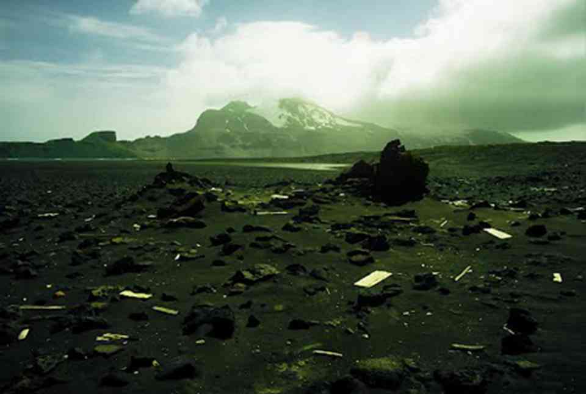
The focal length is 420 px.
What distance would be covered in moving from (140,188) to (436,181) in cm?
2786

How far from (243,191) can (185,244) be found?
17.7 metres

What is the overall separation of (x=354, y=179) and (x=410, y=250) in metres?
16.2

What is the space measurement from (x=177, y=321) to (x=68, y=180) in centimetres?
5583

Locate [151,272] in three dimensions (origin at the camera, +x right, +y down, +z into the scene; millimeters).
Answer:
(-3458, 1860, 10203)

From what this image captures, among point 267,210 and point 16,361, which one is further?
point 267,210

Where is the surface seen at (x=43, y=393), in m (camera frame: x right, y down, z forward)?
(-3.00, 2.37, 5.02)

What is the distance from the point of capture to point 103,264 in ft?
36.3

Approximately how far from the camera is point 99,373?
216 inches

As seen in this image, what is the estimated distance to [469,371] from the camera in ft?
16.9

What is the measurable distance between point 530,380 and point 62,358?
613 centimetres

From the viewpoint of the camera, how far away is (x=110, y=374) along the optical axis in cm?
525

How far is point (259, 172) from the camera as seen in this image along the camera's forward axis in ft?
232

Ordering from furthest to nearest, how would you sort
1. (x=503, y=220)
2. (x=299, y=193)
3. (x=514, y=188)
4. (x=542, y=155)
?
(x=542, y=155) > (x=514, y=188) > (x=299, y=193) > (x=503, y=220)

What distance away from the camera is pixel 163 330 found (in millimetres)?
6863

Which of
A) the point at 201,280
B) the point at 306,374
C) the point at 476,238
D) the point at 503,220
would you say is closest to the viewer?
the point at 306,374

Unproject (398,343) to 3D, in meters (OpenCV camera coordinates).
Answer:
(1.58, 2.19, 6.22)

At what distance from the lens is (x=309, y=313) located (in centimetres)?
748

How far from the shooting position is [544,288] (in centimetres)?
843

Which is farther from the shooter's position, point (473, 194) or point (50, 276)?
point (473, 194)

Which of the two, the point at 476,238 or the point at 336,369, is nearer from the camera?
the point at 336,369

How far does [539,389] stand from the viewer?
4840 mm

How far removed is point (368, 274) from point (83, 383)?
20.9 feet
